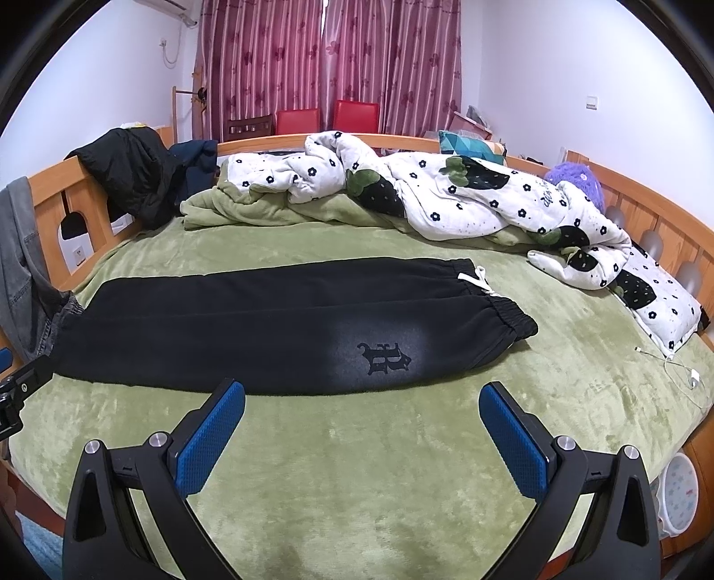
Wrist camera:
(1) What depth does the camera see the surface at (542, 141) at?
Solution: 126.1 centimetres.
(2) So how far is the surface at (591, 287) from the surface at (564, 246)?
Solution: 14.4 centimetres.
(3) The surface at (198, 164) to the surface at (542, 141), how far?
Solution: 193.3 centimetres.
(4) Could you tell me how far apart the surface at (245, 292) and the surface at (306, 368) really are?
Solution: 24.4 centimetres.
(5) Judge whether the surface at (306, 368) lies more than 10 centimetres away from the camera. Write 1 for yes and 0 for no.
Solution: 1
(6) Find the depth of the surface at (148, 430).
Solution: 25.8 centimetres.
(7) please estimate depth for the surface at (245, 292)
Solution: 51.2 centimetres.
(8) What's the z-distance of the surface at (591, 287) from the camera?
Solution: 57.2 centimetres.
